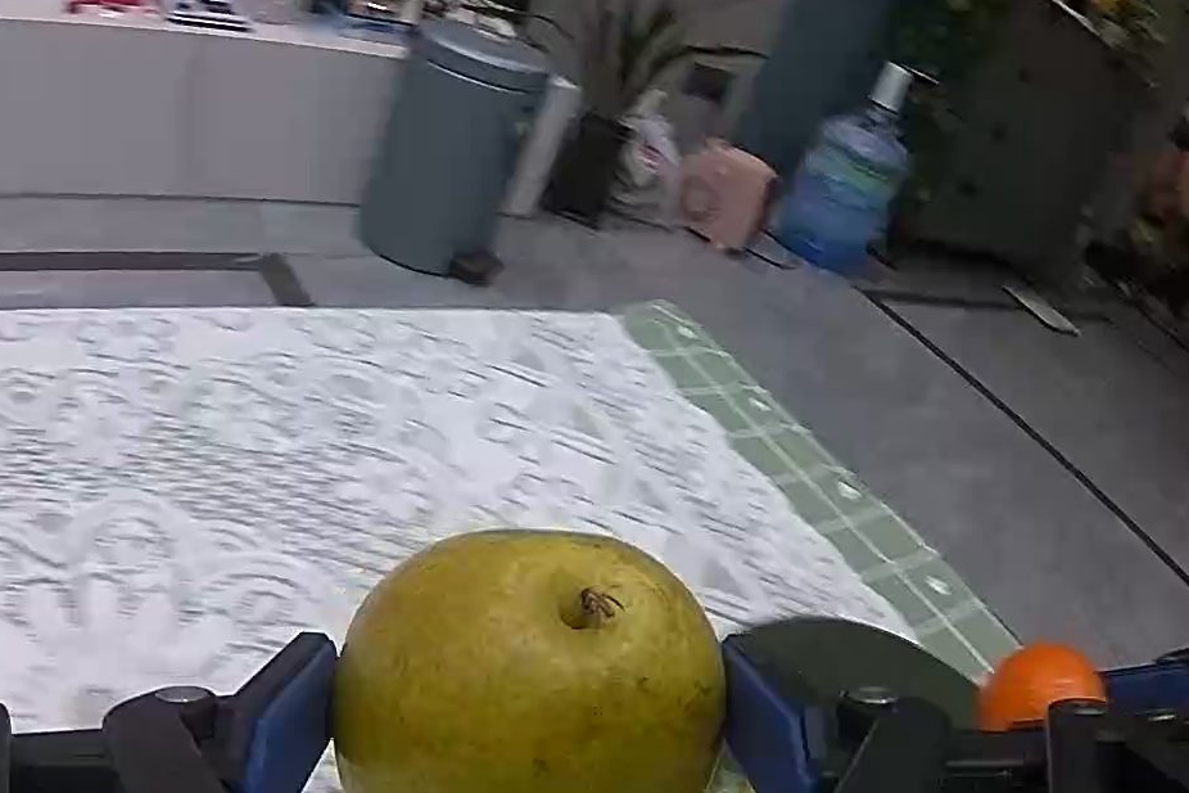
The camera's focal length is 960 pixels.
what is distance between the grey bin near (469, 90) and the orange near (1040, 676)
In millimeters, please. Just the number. 1403
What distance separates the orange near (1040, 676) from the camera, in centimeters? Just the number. 23.1
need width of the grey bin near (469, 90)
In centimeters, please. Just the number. 22.7
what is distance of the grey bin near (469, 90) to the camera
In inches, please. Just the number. 58.0
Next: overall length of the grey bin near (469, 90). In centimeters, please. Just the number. 41.8
